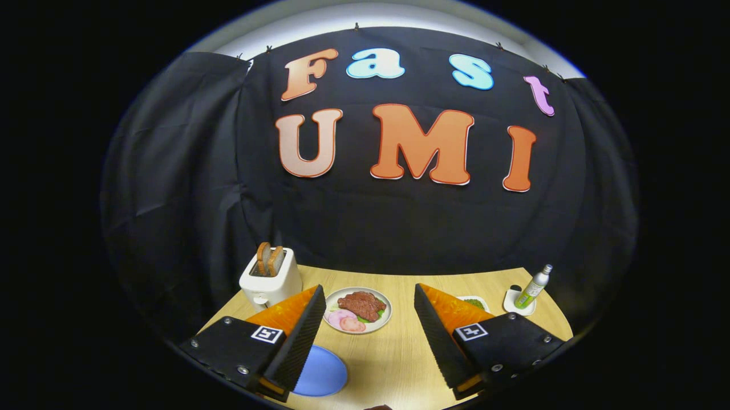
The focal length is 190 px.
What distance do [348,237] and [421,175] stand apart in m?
0.418

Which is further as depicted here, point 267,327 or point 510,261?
point 510,261

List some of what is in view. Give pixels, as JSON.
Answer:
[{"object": "wooden table", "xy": [394, 364]}]

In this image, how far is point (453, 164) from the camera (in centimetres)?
59.3

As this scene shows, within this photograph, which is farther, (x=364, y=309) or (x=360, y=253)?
(x=360, y=253)

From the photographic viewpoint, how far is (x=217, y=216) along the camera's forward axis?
0.695 metres

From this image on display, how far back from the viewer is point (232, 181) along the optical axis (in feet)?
2.416

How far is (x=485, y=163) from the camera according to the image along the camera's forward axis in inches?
22.21

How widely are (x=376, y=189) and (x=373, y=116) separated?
312mm

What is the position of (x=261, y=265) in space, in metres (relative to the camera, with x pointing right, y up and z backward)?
(-0.279, -0.157, -0.406)

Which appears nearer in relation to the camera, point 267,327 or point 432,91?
point 267,327

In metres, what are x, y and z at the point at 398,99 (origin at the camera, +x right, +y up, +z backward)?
(0.102, 0.461, -0.543)

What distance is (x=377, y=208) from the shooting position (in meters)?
0.713

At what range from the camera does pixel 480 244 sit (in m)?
0.679

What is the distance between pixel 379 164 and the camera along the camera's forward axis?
650 mm

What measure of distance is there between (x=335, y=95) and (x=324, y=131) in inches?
6.96

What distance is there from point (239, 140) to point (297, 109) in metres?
0.355

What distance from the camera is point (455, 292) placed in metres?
0.535
